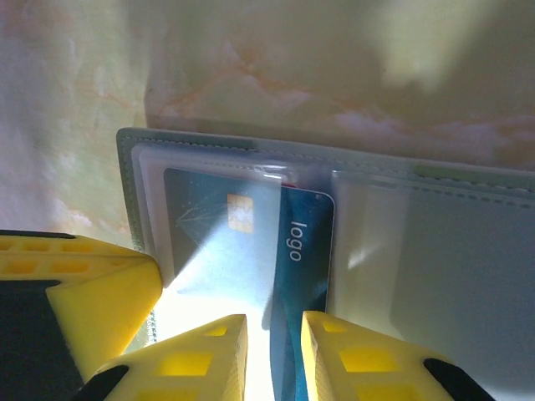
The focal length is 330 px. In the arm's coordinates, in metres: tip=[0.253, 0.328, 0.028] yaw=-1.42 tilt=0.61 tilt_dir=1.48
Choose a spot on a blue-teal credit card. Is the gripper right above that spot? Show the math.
Blue-teal credit card: at (306, 241)
Spot straight below the gripper: (287, 316)
Offset right in the image ≈ 0.007 m
Offset up in the image ≈ 0.026 m
Image right, in the arm's axes = (cos(yaw), sin(yaw)) = (cos(-1.42), sin(-1.42)) = (0.150, -0.989)
Image up, in the arm's axes = (-sin(yaw), cos(yaw)) = (0.989, 0.150)
Move = offset right * image right + offset up * image up = 0.007 * (0.150, -0.989) + 0.026 * (0.989, 0.150) = (0.027, -0.003) m
Goal = tip + move = (0.253, 0.328) + (0.027, -0.003) = (0.280, 0.325) m
Length of the move = sqrt(0.027^2 + (-0.003)^2) = 0.027 m
Lined up (within 0.02 m)? 0.027 >= 0.02, so no
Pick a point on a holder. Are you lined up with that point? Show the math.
Holder: at (451, 251)
Spot straight below the gripper: (287, 316)
Offset right in the image ≈ 0.040 m
Offset up in the image ≈ 0.029 m
Image right, in the arm's axes = (cos(yaw), sin(yaw)) = (cos(-1.42), sin(-1.42)) = (0.150, -0.989)
Image up, in the arm's axes = (-sin(yaw), cos(yaw)) = (0.989, 0.150)
Move = offset right * image right + offset up * image up = 0.040 * (0.150, -0.989) + 0.029 * (0.989, 0.150) = (0.035, -0.035) m
Goal = tip + move = (0.253, 0.328) + (0.035, -0.035) = (0.288, 0.293) m
Length of the move = sqrt(0.035^2 + (-0.035)^2) = 0.049 m
Lined up (within 0.02 m)? 0.049 >= 0.02, so no
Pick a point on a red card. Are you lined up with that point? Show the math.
Red card: at (288, 183)
Spot straight below the gripper: (287, 316)
Offset right in the image ≈ 0.002 m
Offset up in the image ≈ 0.042 m
Image right, in the arm's axes = (cos(yaw), sin(yaw)) = (cos(-1.42), sin(-1.42)) = (0.150, -0.989)
Image up, in the arm's axes = (-sin(yaw), cos(yaw)) = (0.989, 0.150)
Move = offset right * image right + offset up * image up = 0.002 * (0.150, -0.989) + 0.042 * (0.989, 0.150) = (0.042, 0.004) m
Goal = tip + move = (0.253, 0.328) + (0.042, 0.004) = (0.295, 0.332) m
Length of the move = sqrt(0.042^2 + 0.004^2) = 0.042 m
Lined up (within 0.02 m)? 0.042 >= 0.02, so no
